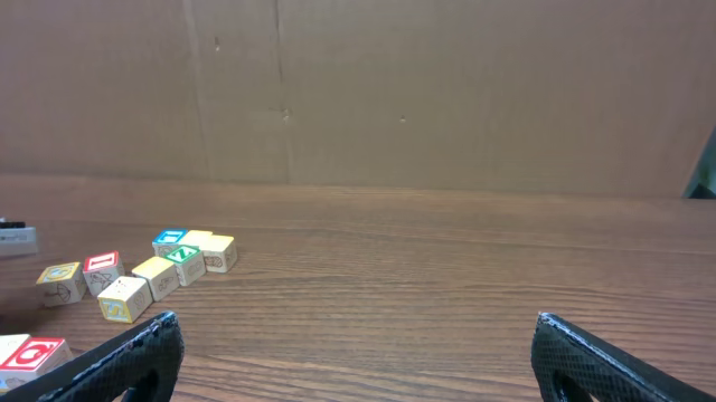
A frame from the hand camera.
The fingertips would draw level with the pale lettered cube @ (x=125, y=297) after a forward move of 0.19 m.
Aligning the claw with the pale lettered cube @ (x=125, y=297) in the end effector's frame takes 0.21 m left and 0.15 m down.
